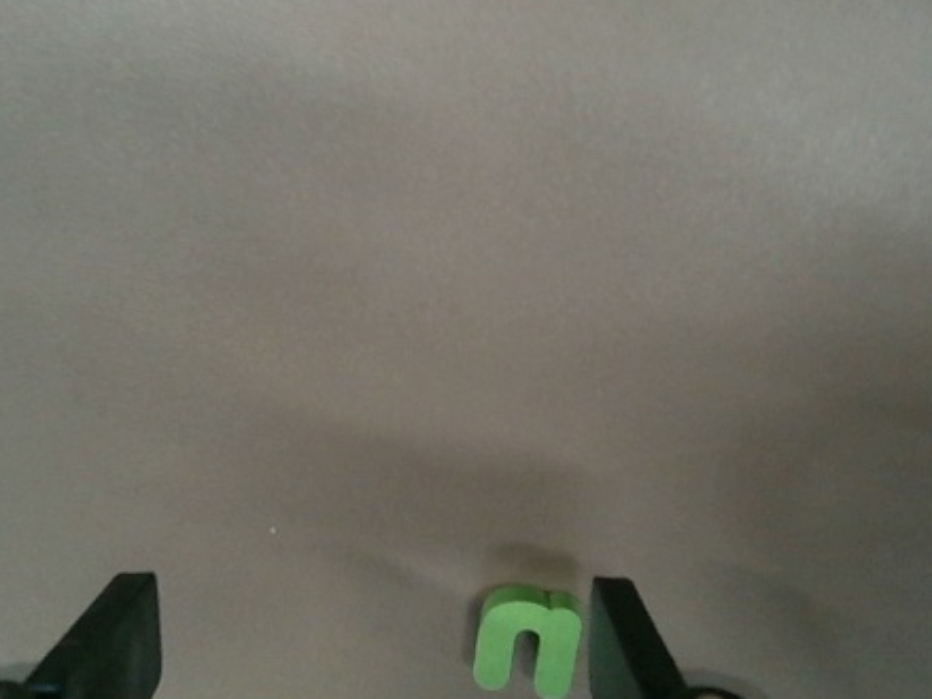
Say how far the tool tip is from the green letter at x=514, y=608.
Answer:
4.0 centimetres
